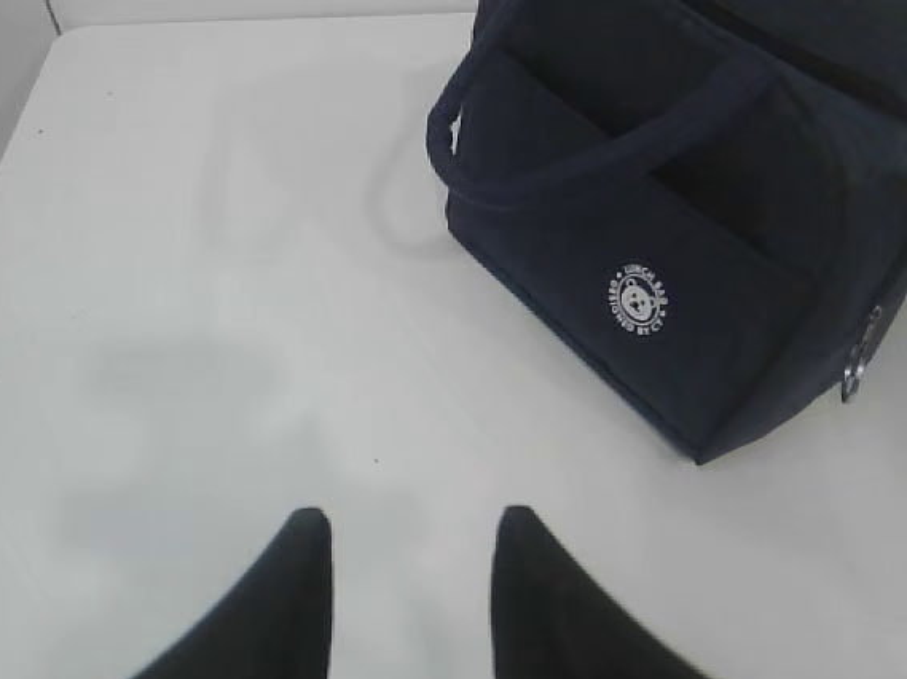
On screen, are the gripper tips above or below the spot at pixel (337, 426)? below
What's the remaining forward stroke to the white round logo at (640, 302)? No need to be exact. 26 cm
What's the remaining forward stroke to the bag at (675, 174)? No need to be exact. 23 cm
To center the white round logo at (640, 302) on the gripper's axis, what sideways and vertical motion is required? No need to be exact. 11 cm right, 3 cm down
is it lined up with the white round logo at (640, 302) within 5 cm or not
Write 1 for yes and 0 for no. 0
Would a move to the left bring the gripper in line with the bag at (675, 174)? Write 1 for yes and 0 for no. 0
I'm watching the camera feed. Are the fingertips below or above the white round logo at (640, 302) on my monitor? below
